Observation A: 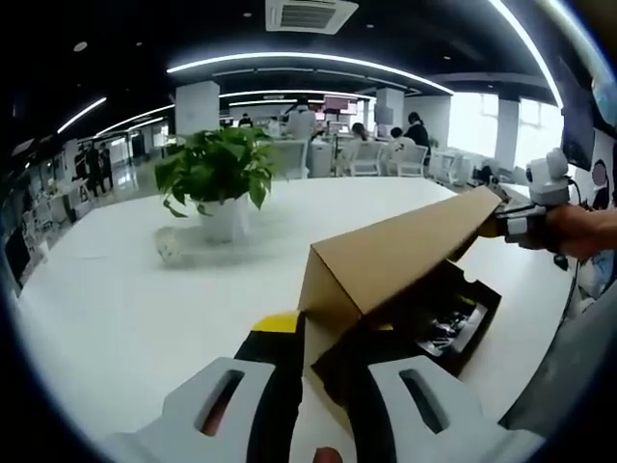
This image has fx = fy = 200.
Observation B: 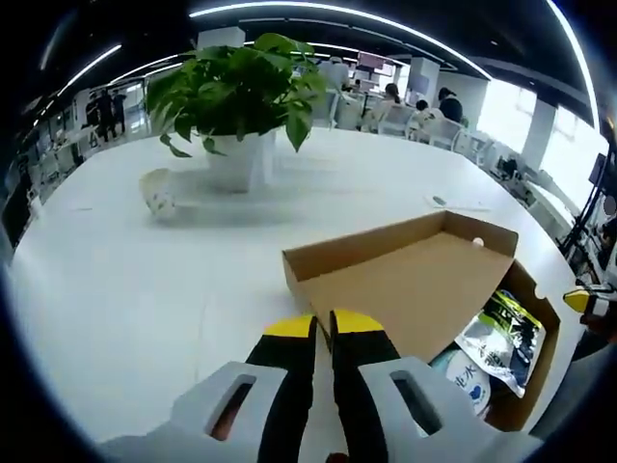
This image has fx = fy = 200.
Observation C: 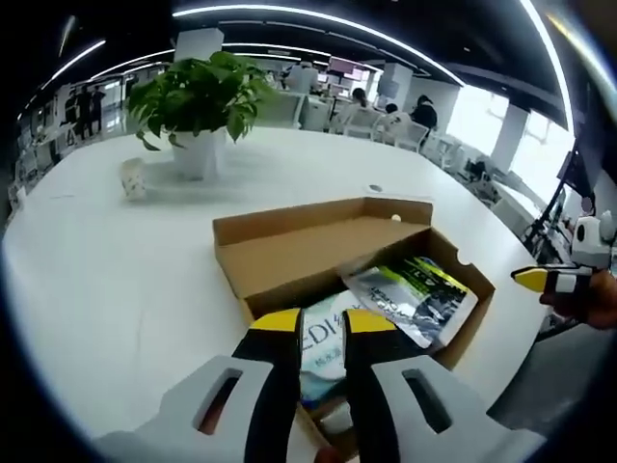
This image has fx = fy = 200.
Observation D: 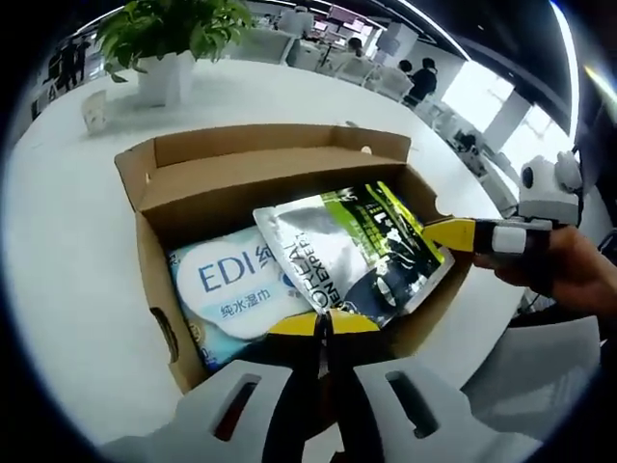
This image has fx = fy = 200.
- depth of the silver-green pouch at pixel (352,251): 0.15 metres
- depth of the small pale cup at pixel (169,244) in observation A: 0.39 metres
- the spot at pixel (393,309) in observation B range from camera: 0.16 metres
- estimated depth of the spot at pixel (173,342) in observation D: 0.07 metres
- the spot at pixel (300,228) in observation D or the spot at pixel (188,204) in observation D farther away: the spot at pixel (300,228) in observation D
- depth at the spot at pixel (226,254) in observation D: 0.13 metres
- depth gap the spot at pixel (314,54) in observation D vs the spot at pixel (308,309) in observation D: 2.09 metres
